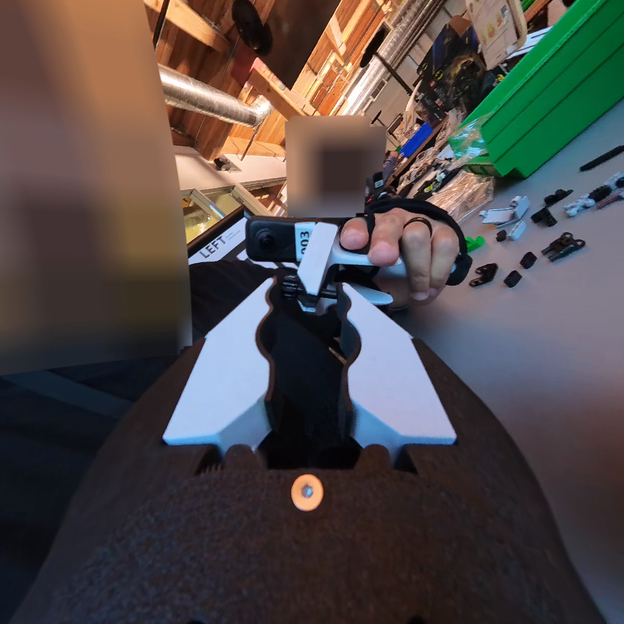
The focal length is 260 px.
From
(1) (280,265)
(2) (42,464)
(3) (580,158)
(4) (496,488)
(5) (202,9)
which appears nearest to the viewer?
(4) (496,488)

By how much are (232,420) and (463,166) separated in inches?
24.18

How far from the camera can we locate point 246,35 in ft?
9.440

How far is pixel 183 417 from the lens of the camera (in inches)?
2.65

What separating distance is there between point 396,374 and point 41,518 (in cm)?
24.3

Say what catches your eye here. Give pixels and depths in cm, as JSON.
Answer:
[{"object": "grey table", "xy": [540, 337], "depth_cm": 18.9}, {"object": "cross pin", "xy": [289, 287], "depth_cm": 13.6}]

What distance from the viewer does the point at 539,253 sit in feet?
0.817

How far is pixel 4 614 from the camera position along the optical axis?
0.449ft

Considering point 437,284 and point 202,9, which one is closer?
point 437,284

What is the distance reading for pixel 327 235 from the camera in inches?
6.22

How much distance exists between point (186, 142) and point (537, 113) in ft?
14.594

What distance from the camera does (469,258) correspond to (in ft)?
0.690

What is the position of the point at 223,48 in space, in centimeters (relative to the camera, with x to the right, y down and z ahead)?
(-102.3, -304.6, 302.4)

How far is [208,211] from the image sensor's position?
3220mm

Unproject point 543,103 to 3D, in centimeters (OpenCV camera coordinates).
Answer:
(28.5, -25.7, 32.2)

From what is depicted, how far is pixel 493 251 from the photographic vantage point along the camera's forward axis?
312mm

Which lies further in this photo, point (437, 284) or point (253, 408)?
point (437, 284)

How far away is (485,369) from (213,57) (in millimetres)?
4577
